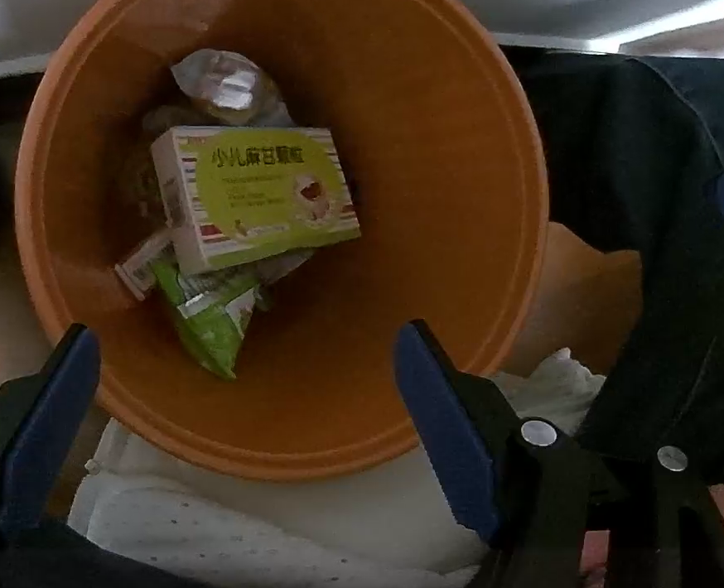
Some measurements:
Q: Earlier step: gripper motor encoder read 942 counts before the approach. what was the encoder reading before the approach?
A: It read 942 counts.
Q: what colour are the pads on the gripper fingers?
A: Dark blue
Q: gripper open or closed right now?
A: The gripper is open.
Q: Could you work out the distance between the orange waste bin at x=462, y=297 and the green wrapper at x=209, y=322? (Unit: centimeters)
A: around 14 cm
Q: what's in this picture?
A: A gripper is held over a round orange bin containing a small printed box, a green wrapper and some clear plastic packaging.
